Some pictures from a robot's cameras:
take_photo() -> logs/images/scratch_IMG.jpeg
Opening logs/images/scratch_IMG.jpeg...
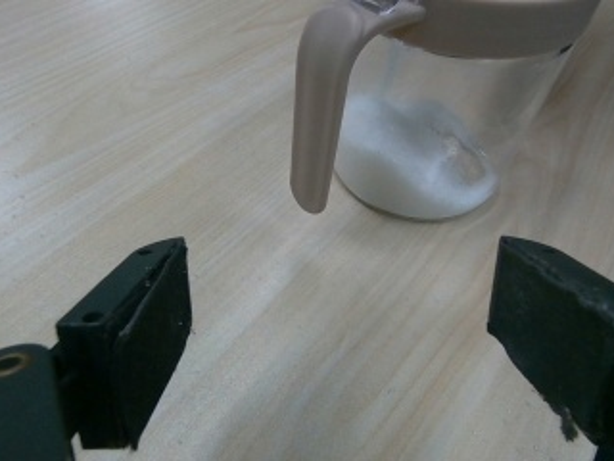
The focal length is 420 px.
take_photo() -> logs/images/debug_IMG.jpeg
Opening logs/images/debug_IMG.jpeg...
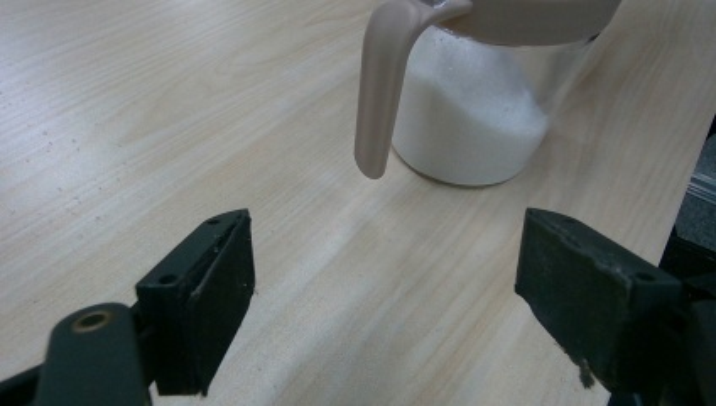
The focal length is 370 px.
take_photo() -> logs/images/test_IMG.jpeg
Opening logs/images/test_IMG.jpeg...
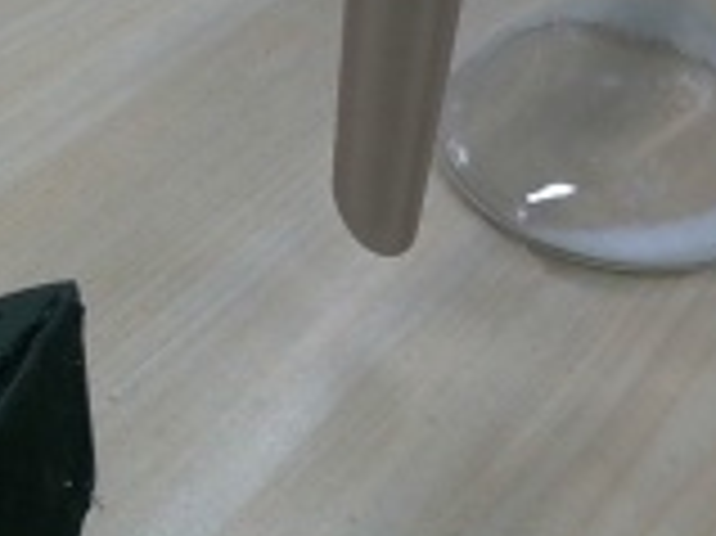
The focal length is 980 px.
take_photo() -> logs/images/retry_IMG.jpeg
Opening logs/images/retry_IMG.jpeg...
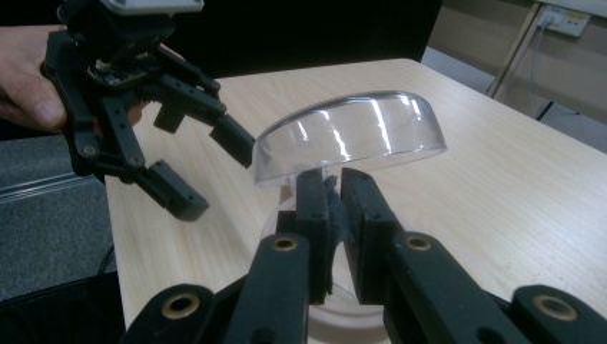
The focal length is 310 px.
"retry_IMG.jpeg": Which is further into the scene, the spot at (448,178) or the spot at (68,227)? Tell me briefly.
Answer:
The spot at (68,227), by depth.
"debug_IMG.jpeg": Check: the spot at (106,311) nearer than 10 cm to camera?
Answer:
yes
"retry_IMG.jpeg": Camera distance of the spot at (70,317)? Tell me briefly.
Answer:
32.2 cm, roughly.
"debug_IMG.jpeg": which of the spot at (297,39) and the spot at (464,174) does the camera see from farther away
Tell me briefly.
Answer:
The spot at (297,39) is deeper.
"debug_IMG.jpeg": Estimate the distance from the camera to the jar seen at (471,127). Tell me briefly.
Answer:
The depth is 15.7 cm.
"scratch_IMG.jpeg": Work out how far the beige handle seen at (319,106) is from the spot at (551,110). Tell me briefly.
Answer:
Somewhere around 17.6 cm.
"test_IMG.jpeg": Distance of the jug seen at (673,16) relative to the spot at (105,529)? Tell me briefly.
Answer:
Approximately 16.9 cm.
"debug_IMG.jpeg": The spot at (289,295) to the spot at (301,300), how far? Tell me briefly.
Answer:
Best guess: 0.5 cm.
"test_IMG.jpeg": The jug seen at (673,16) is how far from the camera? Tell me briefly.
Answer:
Close to 22.8 cm.
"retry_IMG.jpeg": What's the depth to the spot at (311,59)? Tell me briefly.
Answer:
108.2 cm.
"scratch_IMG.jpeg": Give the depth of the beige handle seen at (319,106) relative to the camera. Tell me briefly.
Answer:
About 12.0 cm.
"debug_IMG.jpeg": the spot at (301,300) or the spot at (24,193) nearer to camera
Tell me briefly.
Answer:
The spot at (301,300) is the nearer one.
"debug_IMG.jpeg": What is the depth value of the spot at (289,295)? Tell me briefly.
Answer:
It's about 14.7 cm away.
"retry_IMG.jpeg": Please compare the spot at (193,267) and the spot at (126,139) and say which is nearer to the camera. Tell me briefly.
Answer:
Looks like the spot at (126,139).
